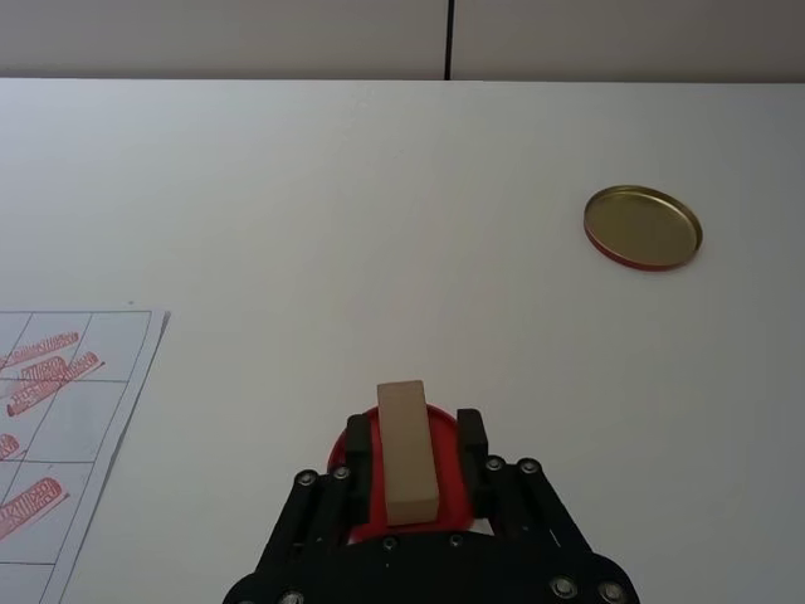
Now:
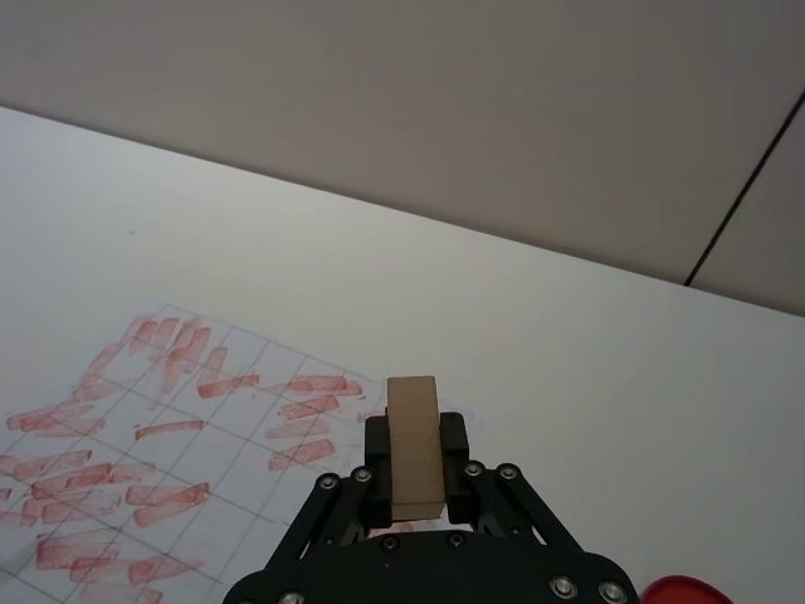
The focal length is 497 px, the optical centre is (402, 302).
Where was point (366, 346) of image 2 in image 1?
[34, 239]
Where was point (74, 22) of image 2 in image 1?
out of view
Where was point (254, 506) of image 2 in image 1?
out of view
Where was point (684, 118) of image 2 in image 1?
out of view
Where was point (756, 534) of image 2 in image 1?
[513, 314]
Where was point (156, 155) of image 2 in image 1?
out of view
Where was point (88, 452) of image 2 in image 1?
out of view
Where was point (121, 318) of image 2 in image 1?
out of view
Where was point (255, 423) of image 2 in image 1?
out of view
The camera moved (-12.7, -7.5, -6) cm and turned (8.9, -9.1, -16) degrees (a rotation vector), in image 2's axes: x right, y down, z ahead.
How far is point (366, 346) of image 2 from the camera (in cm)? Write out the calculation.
Match in image 1: (34, 239)
Lens distortion: small
With the camera's turn undone = (34, 239) rotated by (-8.9, 9.1, 16) degrees = (166, 240)
Parallax in x = 166 - 366 = -200 px
Pixels from centre = 166 - 402 = -236 px
Depth = (focal length * move right - pixels from centre * move ahead) / parallax = (497 * (-12.7) - (-236) * (-6)) / (-200) = (-6311.9 - 1416) / (-200) = -7727.9 / (-200) = 38.6 cm
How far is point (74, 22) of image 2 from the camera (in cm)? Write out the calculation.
Match in image 1: out of view, so can't triangulate
Depth by eye ≈ 48.5 cm
